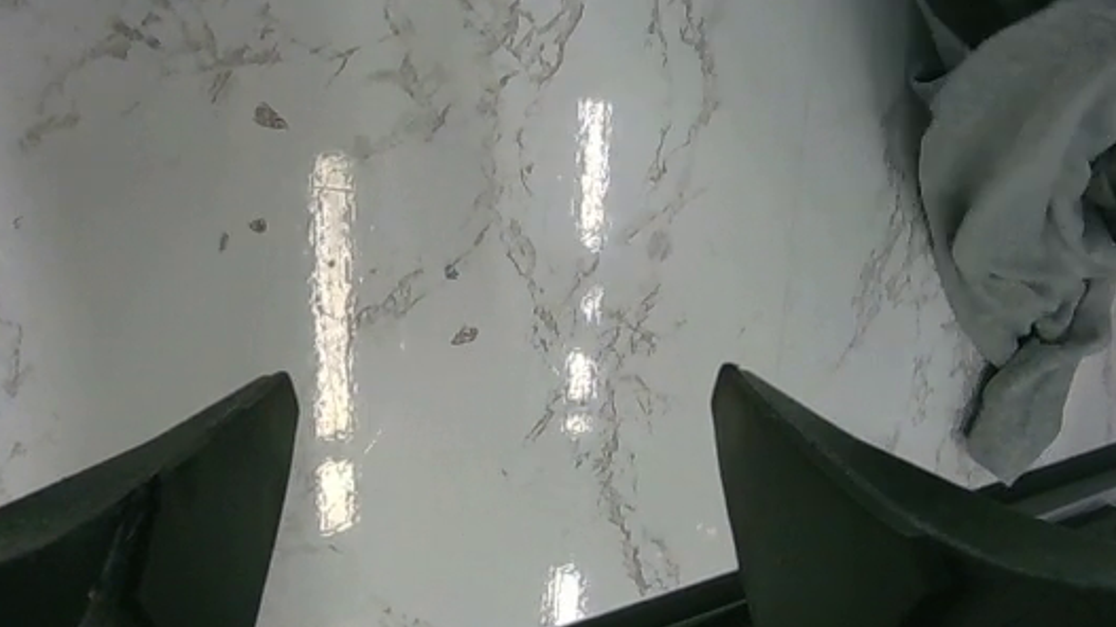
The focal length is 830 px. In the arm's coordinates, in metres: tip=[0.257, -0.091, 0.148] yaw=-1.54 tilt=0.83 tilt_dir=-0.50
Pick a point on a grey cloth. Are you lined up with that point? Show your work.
Grey cloth: at (1045, 83)
Where the gripper would land if lowered vertically: (295, 269)
Gap right in the image: about 0.313 m
Gap up in the image: about 0.063 m
Image right, in the arm's axes = (cos(yaw), sin(yaw)) = (cos(-1.54), sin(-1.54)) = (0.031, -1.000)
Image up, in the arm's axes = (-sin(yaw), cos(yaw)) = (1.000, 0.031)
Move = gap right * image right + gap up * image up = 0.313 * (0.031, -1.000) + 0.063 * (1.000, 0.031) = (0.073, -0.311) m
Target = tip + move = (0.257, -0.091) + (0.073, -0.311) = (0.330, -0.402) m
Distance to move = sqrt(0.073^2 + (-0.311)^2) = 0.319 m
Lined up (within 0.02 m)? 0.319 >= 0.02, so no
